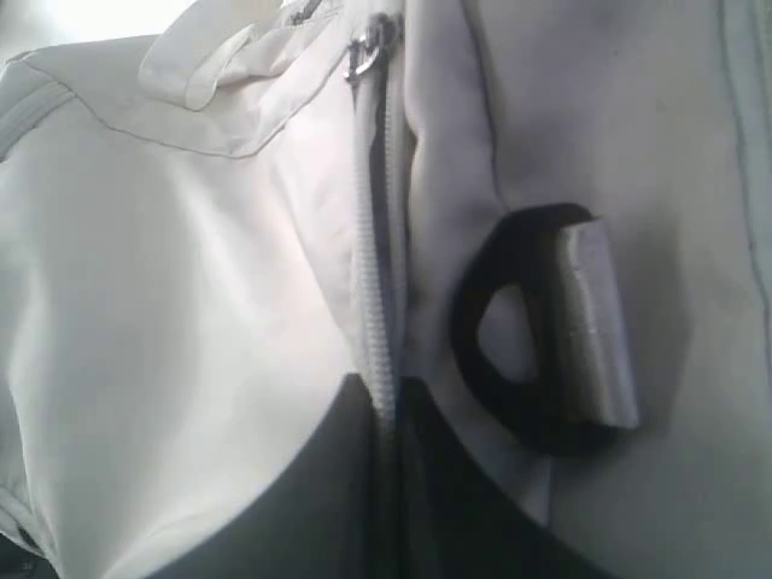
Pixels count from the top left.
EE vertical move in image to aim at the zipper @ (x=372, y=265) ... Up
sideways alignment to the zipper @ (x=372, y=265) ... 2 mm left
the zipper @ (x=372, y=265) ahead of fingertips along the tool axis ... 9 mm
